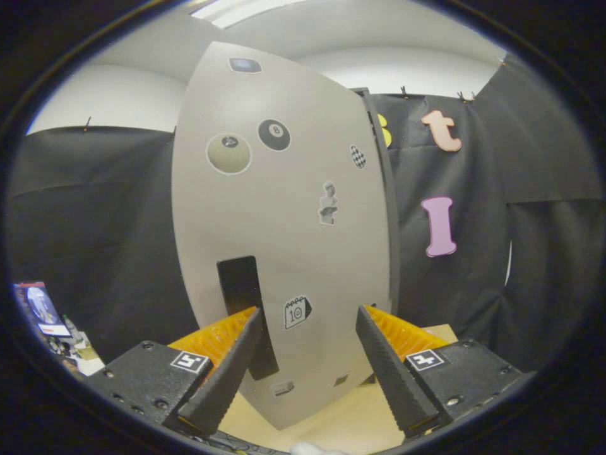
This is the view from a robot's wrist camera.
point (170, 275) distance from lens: 96.0 cm.
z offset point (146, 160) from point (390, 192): 47.3 cm.
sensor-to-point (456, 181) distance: 75.7 cm.
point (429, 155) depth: 80.1 cm.
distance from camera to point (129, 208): 79.1 cm.
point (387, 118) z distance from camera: 86.0 cm.
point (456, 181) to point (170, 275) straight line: 163.2 cm.
